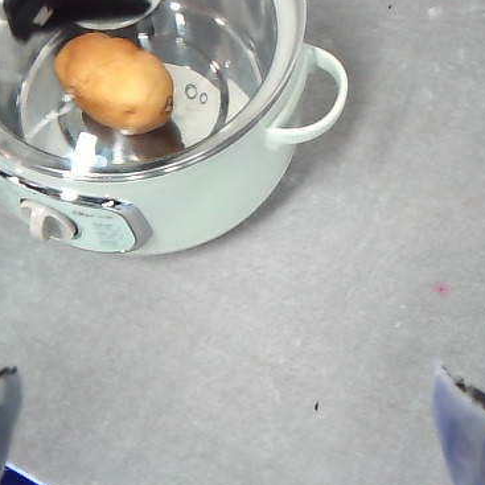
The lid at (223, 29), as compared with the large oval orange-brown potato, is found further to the right in the image.
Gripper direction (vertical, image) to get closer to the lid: up.
